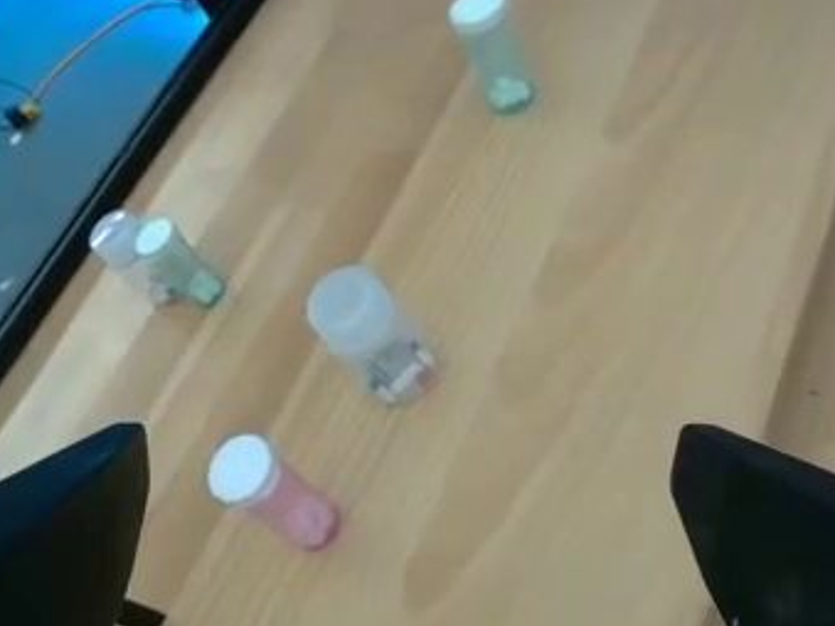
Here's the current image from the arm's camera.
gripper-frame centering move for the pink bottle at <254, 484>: left: 0.04 meters, down: 0.09 meters
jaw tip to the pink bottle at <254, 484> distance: 0.18 meters
